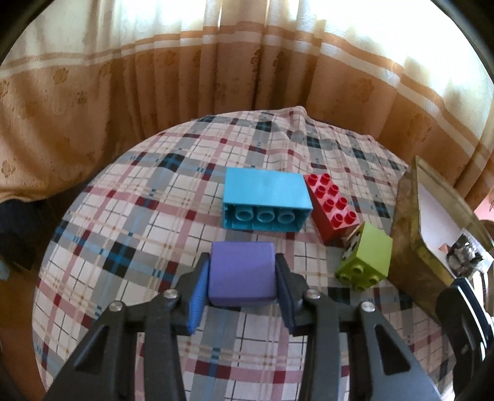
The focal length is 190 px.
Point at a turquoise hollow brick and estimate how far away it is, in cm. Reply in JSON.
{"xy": [265, 200], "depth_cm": 12.7}
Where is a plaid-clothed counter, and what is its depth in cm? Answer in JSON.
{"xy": [123, 216], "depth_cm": 13.5}
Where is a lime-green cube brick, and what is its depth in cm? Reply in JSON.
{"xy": [365, 258], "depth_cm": 10.4}
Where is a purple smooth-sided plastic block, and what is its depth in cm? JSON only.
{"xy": [242, 272], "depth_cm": 10.3}
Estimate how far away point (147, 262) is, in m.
0.118
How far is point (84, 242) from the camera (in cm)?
11.2
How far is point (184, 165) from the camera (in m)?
0.180
